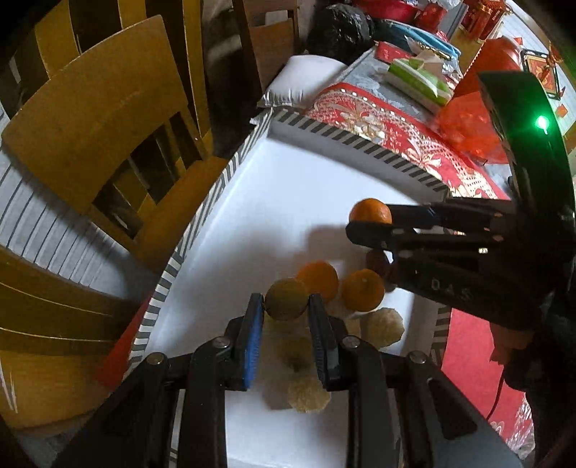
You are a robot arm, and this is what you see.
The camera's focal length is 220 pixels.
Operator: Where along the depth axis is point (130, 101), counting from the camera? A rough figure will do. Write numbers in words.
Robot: twenty-nine centimetres
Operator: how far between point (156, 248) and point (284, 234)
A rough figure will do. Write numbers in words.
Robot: forty-one centimetres
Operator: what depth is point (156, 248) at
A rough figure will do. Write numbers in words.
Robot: forty-seven centimetres
